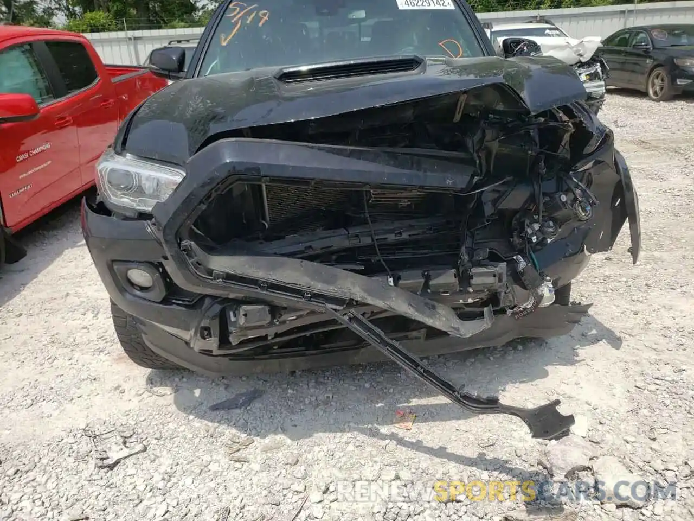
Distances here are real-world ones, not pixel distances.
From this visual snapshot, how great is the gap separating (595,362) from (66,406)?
2674mm

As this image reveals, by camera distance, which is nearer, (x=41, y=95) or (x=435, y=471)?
(x=435, y=471)

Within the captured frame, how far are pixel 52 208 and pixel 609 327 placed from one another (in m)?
4.30

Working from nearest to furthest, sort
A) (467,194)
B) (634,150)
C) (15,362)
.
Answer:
(467,194) → (15,362) → (634,150)

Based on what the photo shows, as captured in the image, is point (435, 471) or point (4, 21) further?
point (4, 21)

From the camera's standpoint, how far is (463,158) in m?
2.09

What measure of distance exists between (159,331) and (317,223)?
2.79ft

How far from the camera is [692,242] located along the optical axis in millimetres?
4223

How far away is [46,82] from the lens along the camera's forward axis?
4590 millimetres

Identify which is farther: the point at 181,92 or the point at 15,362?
the point at 15,362

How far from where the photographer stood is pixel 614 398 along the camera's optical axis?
2508mm

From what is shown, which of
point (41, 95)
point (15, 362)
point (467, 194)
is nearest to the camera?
point (467, 194)

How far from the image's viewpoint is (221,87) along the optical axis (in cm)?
231

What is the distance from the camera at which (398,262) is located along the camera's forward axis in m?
2.25

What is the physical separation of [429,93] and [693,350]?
2.09m

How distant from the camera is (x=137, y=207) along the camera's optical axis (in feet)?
6.73

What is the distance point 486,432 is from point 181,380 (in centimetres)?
155

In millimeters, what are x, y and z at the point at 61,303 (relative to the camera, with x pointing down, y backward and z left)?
(294, -3662, 1949)

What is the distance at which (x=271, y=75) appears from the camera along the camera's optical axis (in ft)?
7.95

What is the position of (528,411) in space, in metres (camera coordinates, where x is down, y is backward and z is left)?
(0.59, -2.11, -0.72)

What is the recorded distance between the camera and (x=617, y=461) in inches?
84.0

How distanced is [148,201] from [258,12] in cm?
187

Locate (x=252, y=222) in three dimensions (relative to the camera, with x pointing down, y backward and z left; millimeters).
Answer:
(-160, -2242, 396)
